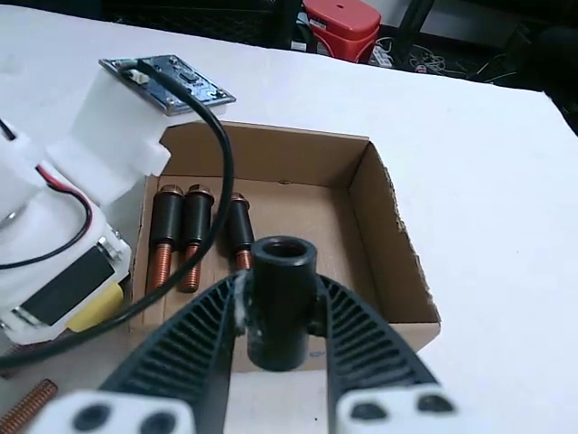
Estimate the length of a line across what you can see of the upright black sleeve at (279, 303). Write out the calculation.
Physical size: about 2.1 cm
Opposite edges: (248, 303), (316, 304)
Size in pixels = sqrt((316 - 248)^2 + (304 - 303)^2) = 68 px
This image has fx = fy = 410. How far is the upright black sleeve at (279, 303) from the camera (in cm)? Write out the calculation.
Depth = focal length * physical size / size in pixels = 410 * 2.1 / 68 = 12.7 cm
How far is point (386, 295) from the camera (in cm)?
27.3
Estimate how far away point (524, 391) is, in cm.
26.2
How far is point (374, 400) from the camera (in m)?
0.077
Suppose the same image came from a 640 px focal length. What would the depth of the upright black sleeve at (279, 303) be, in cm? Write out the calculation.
Depth = focal length * physical size / size in pixels = 640 * 2.1 / 68 = 19.8 cm
